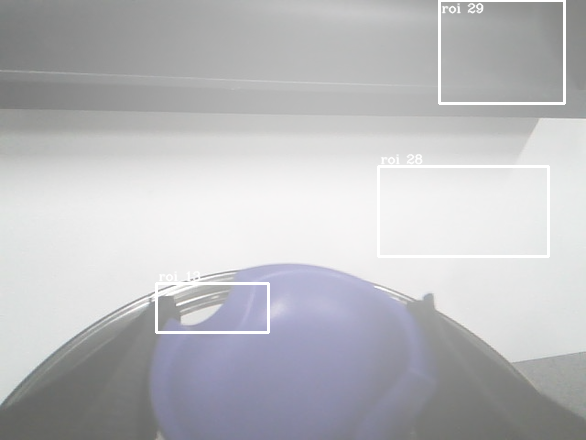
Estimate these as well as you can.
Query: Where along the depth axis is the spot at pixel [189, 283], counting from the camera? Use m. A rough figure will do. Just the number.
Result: 0.19
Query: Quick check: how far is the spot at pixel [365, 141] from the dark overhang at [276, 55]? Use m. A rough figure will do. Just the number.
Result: 0.13
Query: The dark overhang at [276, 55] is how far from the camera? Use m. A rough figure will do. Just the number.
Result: 0.31
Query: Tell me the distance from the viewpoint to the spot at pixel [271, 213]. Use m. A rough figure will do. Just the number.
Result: 0.40
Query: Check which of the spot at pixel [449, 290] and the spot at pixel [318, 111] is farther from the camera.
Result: spot at pixel [449, 290]
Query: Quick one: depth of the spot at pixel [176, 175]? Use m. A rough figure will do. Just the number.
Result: 0.37
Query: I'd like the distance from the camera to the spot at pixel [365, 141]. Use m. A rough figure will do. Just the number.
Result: 0.40
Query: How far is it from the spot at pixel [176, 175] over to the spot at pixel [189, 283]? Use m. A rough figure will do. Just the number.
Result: 0.19
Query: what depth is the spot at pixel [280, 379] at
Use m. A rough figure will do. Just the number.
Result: 0.10
